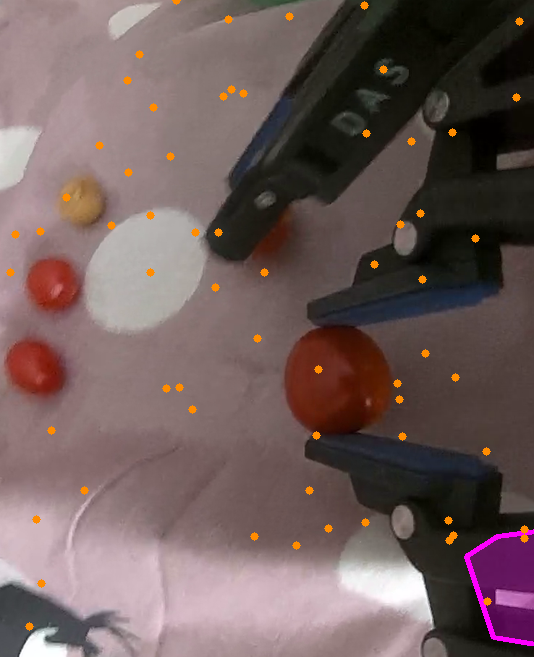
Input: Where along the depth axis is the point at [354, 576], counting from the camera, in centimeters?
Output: 10.1
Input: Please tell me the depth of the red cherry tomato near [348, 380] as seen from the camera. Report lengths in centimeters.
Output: 11.3
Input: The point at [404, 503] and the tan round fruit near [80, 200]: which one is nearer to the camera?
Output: point at [404, 503]
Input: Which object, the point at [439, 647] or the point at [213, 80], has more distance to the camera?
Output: point at [213, 80]
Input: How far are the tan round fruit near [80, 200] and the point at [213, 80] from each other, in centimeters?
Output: 10.7
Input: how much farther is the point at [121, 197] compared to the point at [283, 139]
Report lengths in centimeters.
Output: 14.2
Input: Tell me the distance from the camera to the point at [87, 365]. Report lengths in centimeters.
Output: 19.2
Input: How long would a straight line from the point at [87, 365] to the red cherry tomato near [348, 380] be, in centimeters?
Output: 13.0
